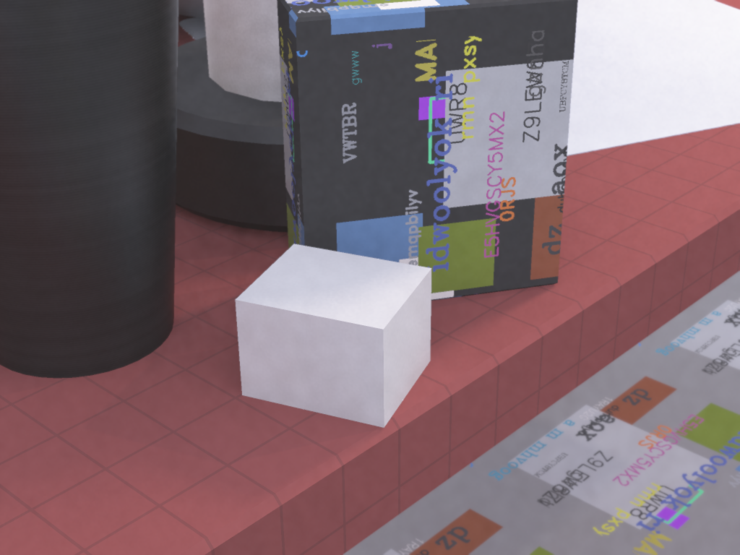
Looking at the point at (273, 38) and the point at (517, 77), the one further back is the point at (273, 38).
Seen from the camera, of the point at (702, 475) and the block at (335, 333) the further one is the point at (702, 475).
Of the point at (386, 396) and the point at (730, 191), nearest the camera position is the point at (386, 396).
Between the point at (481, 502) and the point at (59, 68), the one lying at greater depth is the point at (481, 502).
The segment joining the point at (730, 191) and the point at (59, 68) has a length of 23.6 centimeters.
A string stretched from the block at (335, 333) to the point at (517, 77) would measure 8.7 centimeters.
